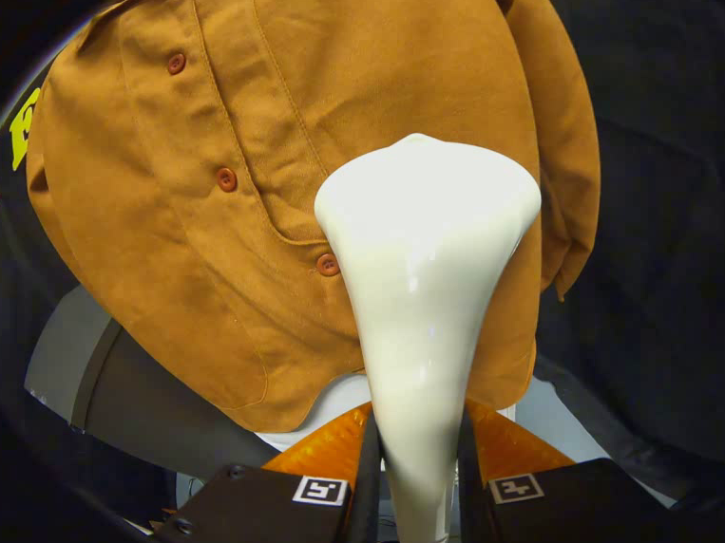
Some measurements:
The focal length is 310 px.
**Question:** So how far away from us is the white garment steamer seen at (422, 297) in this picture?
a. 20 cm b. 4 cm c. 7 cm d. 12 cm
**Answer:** d

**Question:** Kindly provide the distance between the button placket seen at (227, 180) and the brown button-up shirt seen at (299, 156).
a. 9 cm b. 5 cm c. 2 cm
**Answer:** b

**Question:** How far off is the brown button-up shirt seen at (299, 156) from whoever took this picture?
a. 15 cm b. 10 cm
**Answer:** a

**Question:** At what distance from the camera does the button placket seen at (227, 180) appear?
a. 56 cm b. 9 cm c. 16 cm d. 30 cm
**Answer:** c

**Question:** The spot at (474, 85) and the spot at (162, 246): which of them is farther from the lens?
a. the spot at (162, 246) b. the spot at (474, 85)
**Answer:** a

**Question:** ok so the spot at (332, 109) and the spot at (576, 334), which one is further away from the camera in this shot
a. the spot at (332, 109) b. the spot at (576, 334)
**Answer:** b

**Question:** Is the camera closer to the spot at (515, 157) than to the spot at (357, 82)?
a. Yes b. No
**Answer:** b

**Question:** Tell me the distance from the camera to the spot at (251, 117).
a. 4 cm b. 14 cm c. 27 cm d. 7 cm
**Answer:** b

